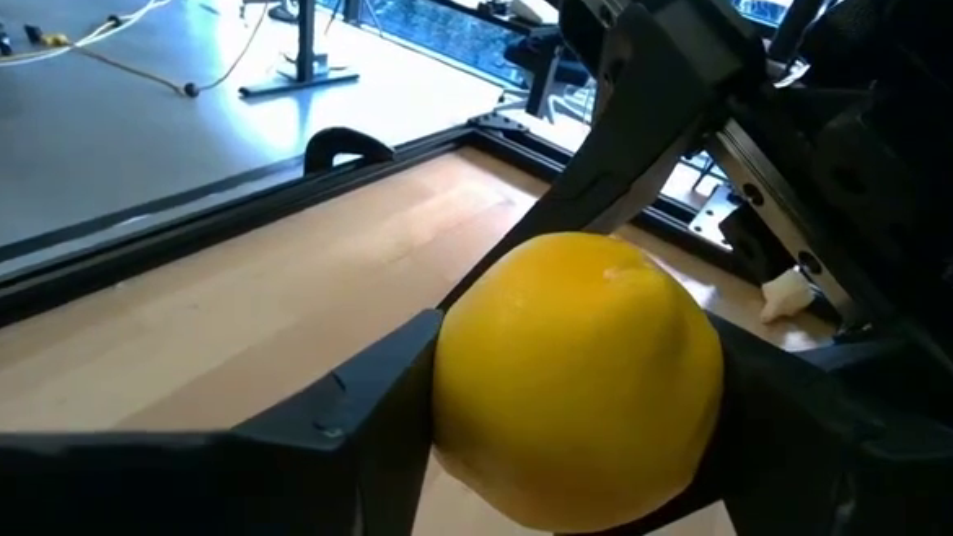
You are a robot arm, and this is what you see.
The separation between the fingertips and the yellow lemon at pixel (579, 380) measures 3.4 cm.
